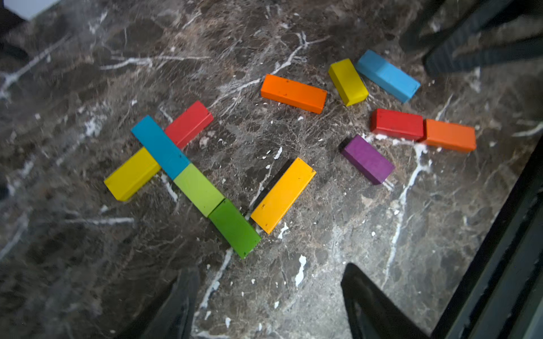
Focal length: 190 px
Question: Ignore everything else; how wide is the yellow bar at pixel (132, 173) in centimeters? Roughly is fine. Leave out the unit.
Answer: 3

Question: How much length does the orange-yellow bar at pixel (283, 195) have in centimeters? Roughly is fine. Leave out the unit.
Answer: 9

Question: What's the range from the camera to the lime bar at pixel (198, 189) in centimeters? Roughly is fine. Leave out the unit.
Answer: 23

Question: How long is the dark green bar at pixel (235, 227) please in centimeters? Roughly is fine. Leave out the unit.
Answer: 6

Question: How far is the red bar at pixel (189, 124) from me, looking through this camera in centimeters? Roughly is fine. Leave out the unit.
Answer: 25

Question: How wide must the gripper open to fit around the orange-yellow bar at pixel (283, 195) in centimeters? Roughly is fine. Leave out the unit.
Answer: 3

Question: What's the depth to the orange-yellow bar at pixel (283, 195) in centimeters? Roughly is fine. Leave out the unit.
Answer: 22

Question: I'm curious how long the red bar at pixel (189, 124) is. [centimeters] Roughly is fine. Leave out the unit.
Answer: 6

